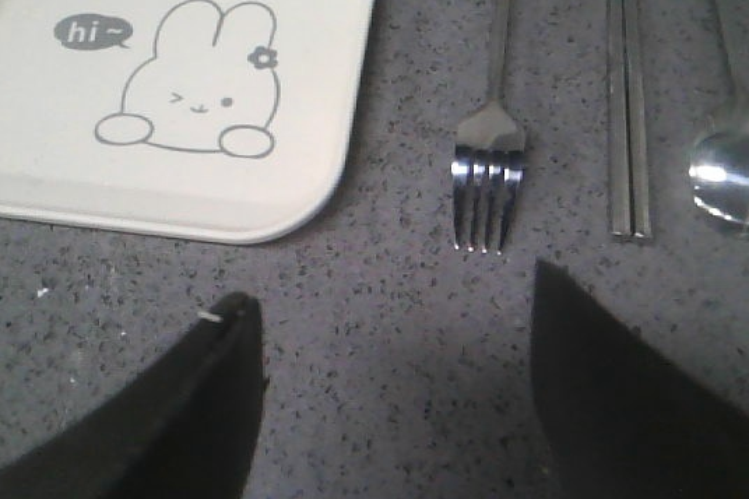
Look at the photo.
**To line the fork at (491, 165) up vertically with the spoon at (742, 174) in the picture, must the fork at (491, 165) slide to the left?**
no

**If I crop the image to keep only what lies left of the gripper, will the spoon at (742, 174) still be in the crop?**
no

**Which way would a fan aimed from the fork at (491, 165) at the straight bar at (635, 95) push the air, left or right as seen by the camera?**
right

